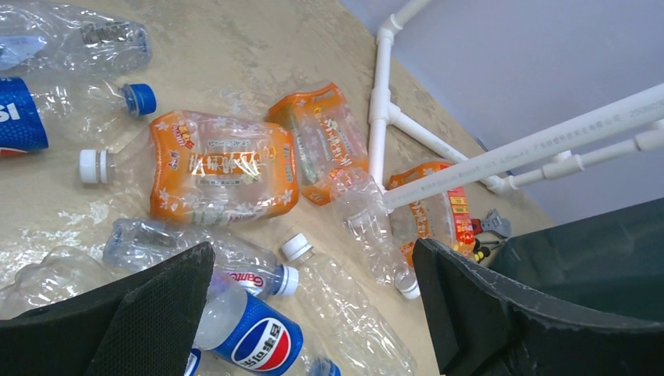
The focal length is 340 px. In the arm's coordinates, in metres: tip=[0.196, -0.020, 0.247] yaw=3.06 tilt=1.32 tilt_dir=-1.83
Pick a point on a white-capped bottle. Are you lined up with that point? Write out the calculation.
White-capped bottle: pixel (333, 299)
Going straight down, the gripper lands at: (184, 296)
Offset right in the picture ~ 0.166 m
Offset up in the picture ~ 0.009 m
Picture right, in the arm's axes = (cos(yaw), sin(yaw)) = (cos(3.06), sin(3.06)) = (-0.997, 0.082)
Picture up, in the arm's axes = (-sin(yaw), cos(yaw)) = (-0.082, -0.997)
Move = offset right * picture right + offset up * picture up = 0.166 * (-0.997, 0.082) + 0.009 * (-0.082, -0.997) = (-0.166, 0.005) m
Goal = tip + move = (0.196, -0.020) + (-0.166, 0.005) = (0.030, -0.015) m
Distance to move = sqrt((-0.166)**2 + 0.005**2) = 0.166 m
Lined up (within 0.02 m)? 0.166 >= 0.02, so no
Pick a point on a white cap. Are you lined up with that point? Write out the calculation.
White cap: pixel (296, 247)
Going straight down, the gripper lands at: (184, 296)
Offset right in the picture ~ 0.102 m
Offset up in the picture ~ 0.058 m
Picture right, in the arm's axes = (cos(yaw), sin(yaw)) = (cos(3.06), sin(3.06)) = (-0.997, 0.082)
Picture up, in the arm's axes = (-sin(yaw), cos(yaw)) = (-0.082, -0.997)
Move = offset right * picture right + offset up * picture up = 0.102 * (-0.997, 0.082) + 0.058 * (-0.082, -0.997) = (-0.106, -0.049) m
Goal = tip + move = (0.196, -0.020) + (-0.106, -0.049) = (0.090, -0.069) m
Distance to move = sqrt((-0.106)**2 + (-0.049)**2) = 0.117 m
Lined up (within 0.02 m)? 0.117 >= 0.02, so no
